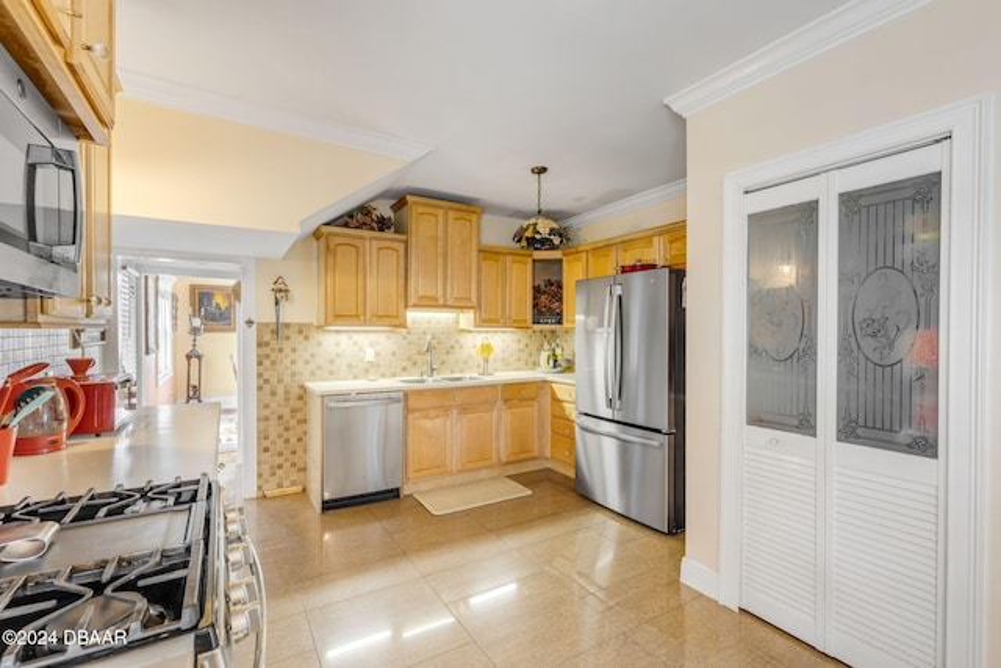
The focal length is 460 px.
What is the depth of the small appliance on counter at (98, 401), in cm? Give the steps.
Edge pixels: (90, 356), (90, 435)
Physical size ≈ 34.5 cm
Size in pixels = 435 - 356 = 79 px
Distance = focal length × physical size / size in pixels = 460 × 34.5 / 79 = 200.9 cm
